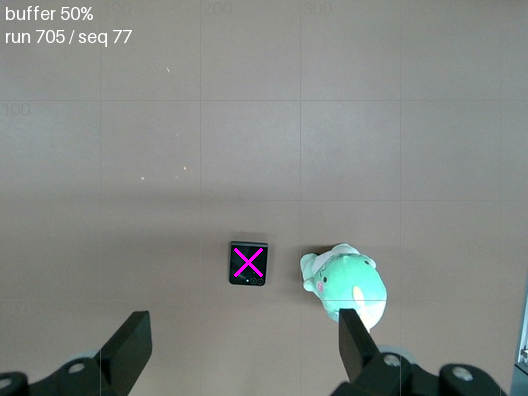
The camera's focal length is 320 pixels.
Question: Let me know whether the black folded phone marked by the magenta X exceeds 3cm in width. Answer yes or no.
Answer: Yes.

